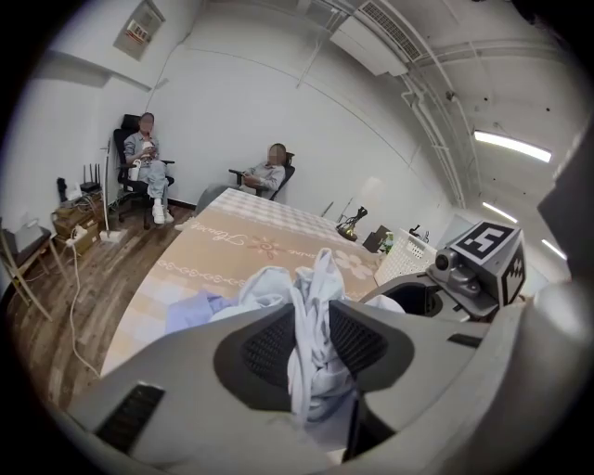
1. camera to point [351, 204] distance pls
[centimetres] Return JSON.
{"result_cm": 203.2}
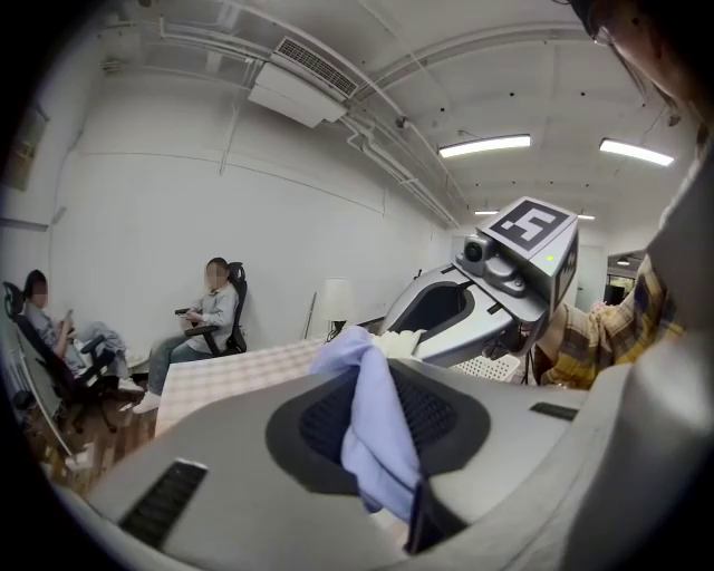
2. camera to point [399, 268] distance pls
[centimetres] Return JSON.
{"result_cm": 308.9}
